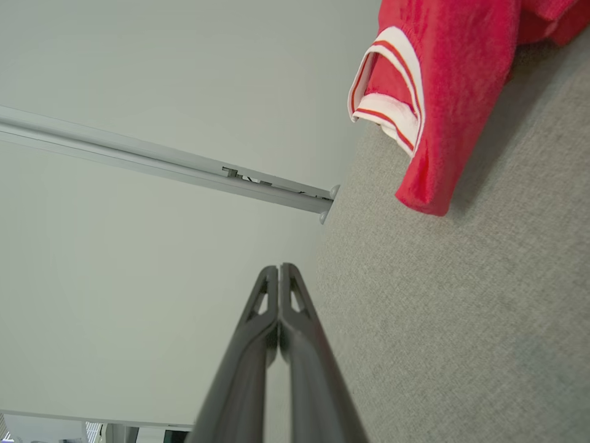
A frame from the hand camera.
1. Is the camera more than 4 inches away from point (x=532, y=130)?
Yes
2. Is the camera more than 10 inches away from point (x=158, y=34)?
Yes
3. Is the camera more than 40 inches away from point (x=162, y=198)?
No
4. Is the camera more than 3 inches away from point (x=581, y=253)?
Yes
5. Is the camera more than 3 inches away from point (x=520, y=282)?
Yes
